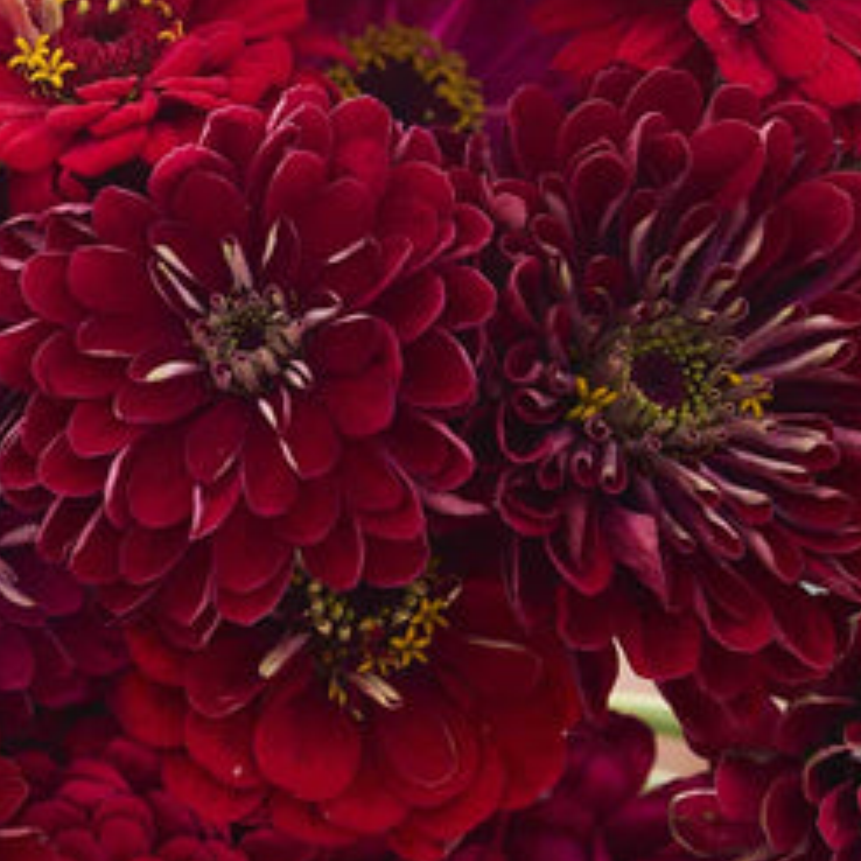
The bouquet of red flowers @ (176,551) — depth?
[A] 625 mm
[B] 295 mm
A
What's the distance to the dark red flower @ (719,376) from the camera position?
[A] 1362 mm
[B] 638 mm
[C] 299 mm
[D] 2906 mm
B
